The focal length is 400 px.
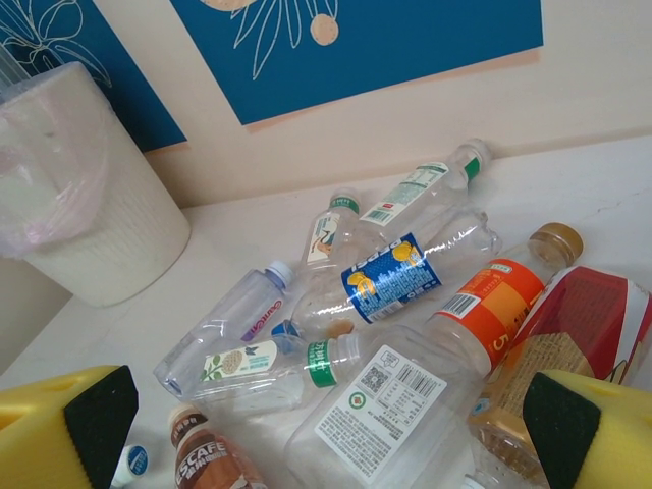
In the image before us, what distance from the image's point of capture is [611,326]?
247 millimetres

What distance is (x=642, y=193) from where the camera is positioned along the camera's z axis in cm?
38.7

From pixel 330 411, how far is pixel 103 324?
0.465 metres

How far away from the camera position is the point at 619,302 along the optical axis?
0.255m

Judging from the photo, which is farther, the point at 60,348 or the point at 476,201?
the point at 60,348

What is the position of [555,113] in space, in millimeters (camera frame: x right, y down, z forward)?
(269, -152, 460)

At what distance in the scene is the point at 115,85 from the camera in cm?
65.1

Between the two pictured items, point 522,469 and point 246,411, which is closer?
point 522,469

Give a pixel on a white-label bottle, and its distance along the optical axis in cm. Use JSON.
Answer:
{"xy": [382, 401], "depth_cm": 28.6}

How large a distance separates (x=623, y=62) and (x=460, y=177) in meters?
0.192

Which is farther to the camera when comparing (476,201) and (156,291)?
(156,291)

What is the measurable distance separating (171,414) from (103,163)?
0.347 m

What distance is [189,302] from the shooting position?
561 millimetres

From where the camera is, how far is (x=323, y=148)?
605mm

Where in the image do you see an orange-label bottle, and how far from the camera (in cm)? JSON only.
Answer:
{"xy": [484, 301], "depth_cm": 29.9}

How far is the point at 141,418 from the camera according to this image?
43.6 cm

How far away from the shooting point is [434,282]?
35.4 cm

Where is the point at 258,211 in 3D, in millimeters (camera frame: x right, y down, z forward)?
(-110, -55, 670)

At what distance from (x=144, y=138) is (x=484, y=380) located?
2.253 feet
